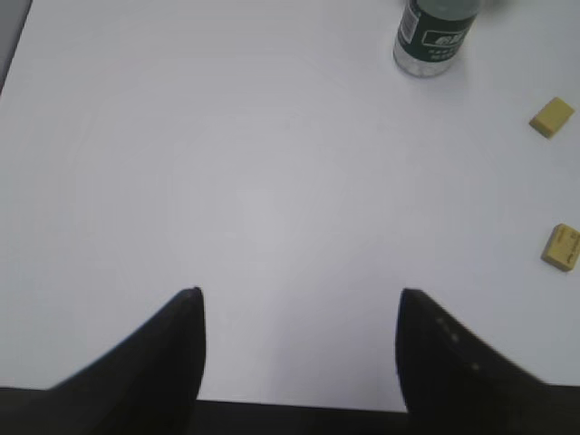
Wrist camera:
**Question:** From the gripper, is the bottle at (433,27) toward the left or right edge of the image?
**Answer:** right

**Question:** What horizontal direction, left or right, takes the small yellow eraser at (560,253) to the bottle at (433,27) in this picture?
**Answer:** left

**Question:** On the screen, to get to the bottle at (433,27), which vertical direction does the small yellow eraser at (560,253) need to take?
**Answer:** up

